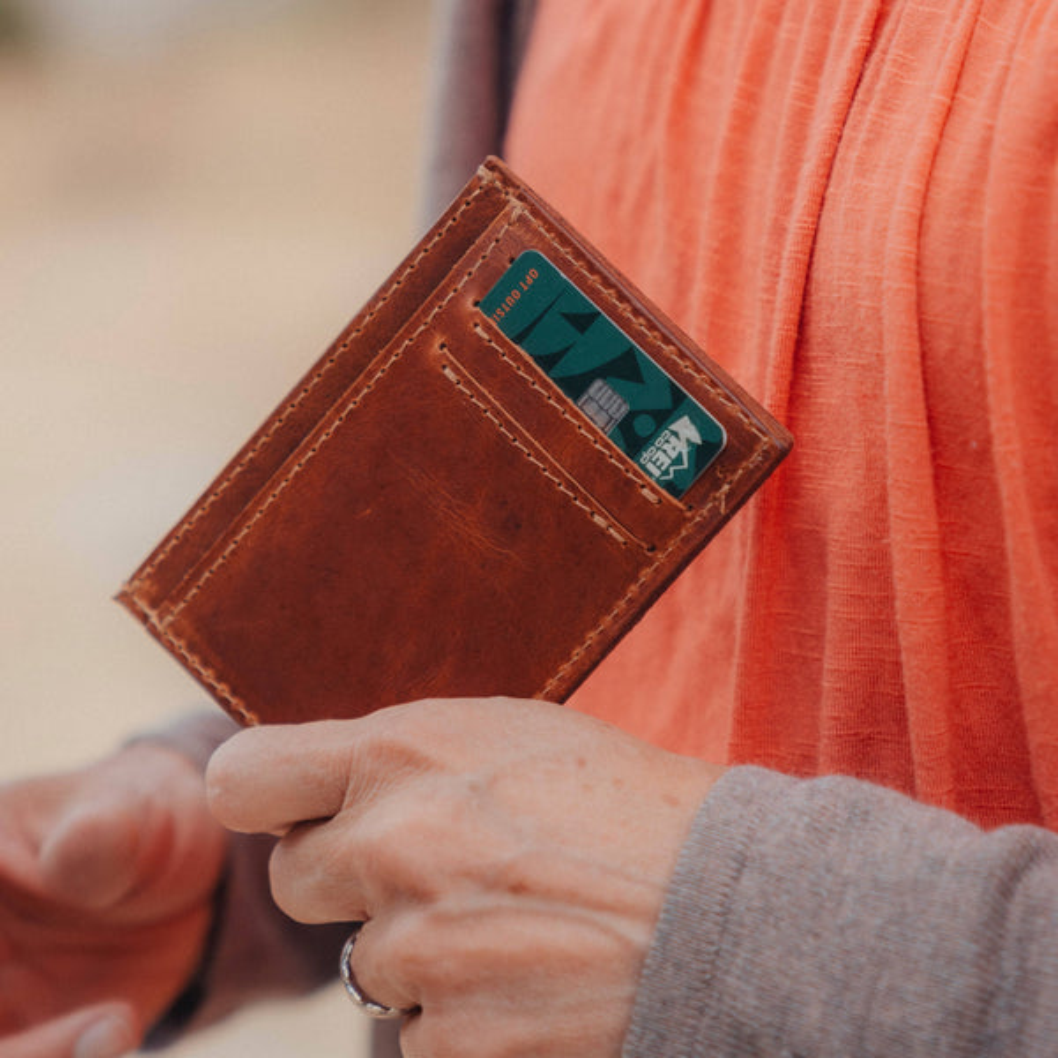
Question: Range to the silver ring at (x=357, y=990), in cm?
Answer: 30.8 cm

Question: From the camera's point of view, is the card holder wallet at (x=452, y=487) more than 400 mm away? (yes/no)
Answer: no

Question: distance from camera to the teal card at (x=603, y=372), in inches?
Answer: 12.5 in

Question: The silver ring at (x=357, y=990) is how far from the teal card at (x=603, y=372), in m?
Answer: 0.126 m

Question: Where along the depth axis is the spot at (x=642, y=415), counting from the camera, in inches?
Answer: 12.4 in

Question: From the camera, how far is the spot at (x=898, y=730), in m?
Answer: 0.332 m

